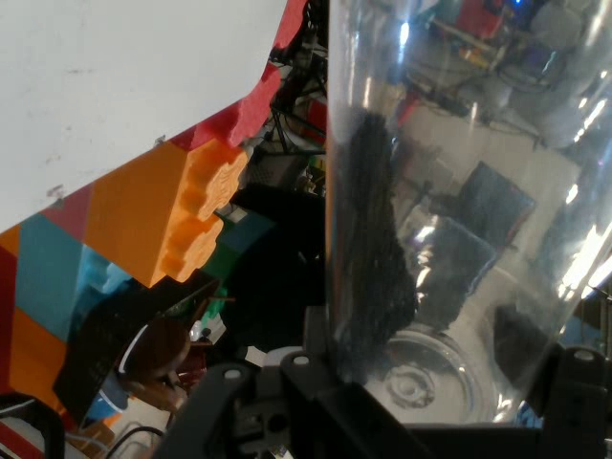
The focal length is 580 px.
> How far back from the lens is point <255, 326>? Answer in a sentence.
The camera is separated from point <255, 326> by 218.0 cm.
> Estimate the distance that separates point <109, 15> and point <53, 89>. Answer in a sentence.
The distance from point <109, 15> to point <53, 89> is 5.8 cm.
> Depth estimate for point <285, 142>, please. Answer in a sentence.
Judging by eye, point <285, 142> is 231.6 cm from the camera.
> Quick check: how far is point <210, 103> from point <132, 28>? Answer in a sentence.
Going straight from point <210, 103> to point <132, 28> covers 17.9 cm.
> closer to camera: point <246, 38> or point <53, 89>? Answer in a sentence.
Of point <246, 38> and point <53, 89>, nearest the camera position is point <53, 89>.
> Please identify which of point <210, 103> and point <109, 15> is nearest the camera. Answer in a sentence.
When point <210, 103> and point <109, 15> are compared by distance to the camera, the closer is point <109, 15>.
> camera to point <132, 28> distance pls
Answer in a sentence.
The depth at point <132, 28> is 39.3 cm.
